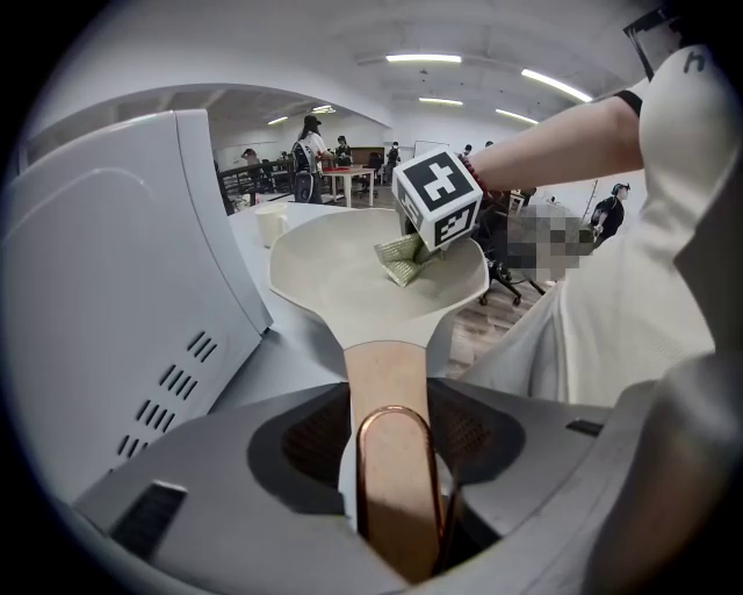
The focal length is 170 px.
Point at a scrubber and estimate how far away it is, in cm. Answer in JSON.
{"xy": [402, 256], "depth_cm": 30.4}
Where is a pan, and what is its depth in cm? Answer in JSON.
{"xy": [330, 269], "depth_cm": 32.6}
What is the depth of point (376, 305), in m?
0.277
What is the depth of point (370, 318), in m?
0.255
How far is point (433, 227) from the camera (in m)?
0.160
